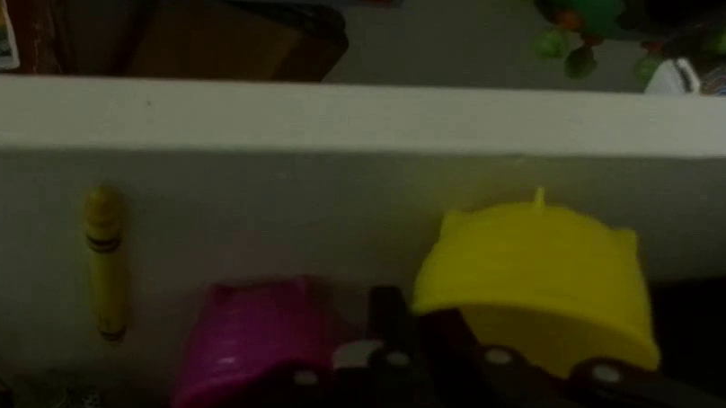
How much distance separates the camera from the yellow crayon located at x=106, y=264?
17.4 cm from the camera.
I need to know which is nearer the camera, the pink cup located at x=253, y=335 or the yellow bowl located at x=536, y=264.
Going with the yellow bowl.
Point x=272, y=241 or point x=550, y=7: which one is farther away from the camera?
Probably point x=550, y=7.
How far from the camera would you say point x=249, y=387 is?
It's 11.5 cm away.
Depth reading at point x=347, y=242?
It's about 19.5 cm away.
